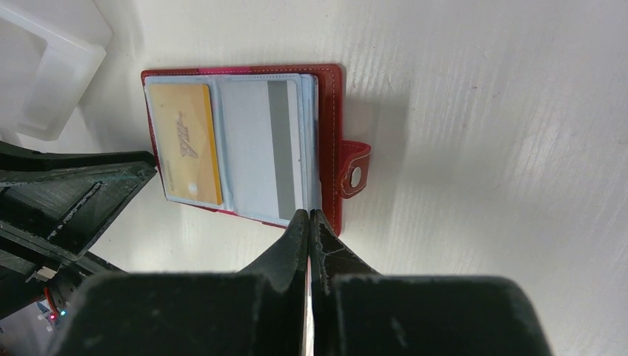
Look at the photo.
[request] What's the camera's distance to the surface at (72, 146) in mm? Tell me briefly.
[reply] The surface at (72, 146) sits 319 millimeters from the camera.
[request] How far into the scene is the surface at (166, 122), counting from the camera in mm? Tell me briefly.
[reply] The surface at (166, 122) appears at a camera distance of 231 millimeters.
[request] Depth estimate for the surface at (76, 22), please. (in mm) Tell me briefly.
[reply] The camera is separated from the surface at (76, 22) by 214 millimeters.
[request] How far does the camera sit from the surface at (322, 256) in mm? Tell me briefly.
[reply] Relative to the camera, the surface at (322, 256) sits at a depth of 89 millimeters.
